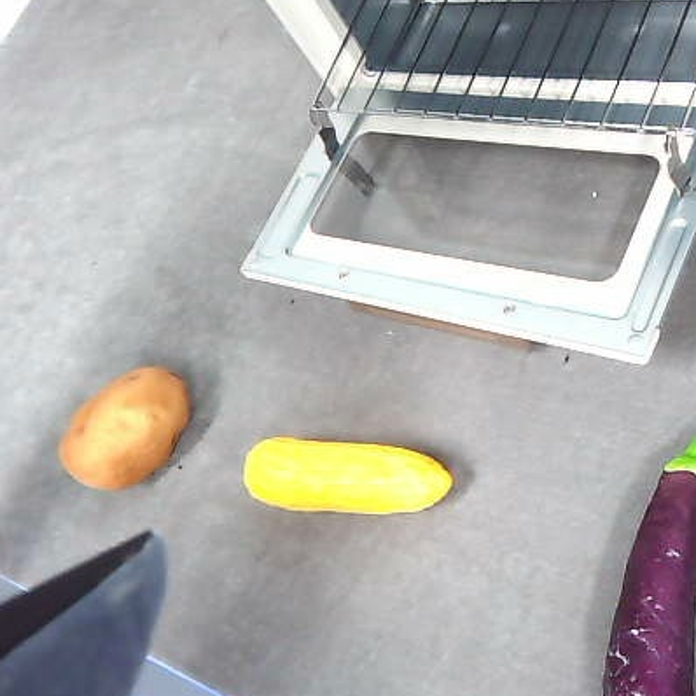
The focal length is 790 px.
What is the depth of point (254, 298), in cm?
58.5
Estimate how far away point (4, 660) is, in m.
0.086
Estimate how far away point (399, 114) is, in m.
0.532
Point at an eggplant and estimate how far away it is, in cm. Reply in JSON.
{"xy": [649, 661], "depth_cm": 35.1}
